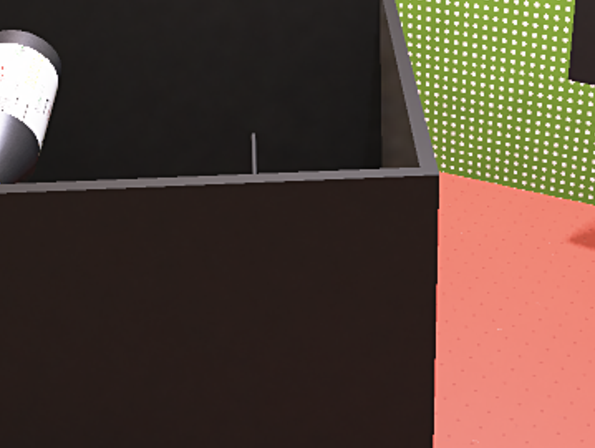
Which is farther from the spot the photo was taken from, the point at [493, 324] or the bottle located at [2, 112]?
[a] the point at [493, 324]
[b] the bottle located at [2, 112]
[a] the point at [493, 324]

Which is farther from the spot the photo was taken from, the point at [327, 382] or the point at [169, 175]?
[a] the point at [327, 382]
[b] the point at [169, 175]
[b] the point at [169, 175]

Which is farther from the spot the photo was taken from, the point at [410, 219] or the point at [534, 342]?
[a] the point at [534, 342]
[b] the point at [410, 219]
[a] the point at [534, 342]

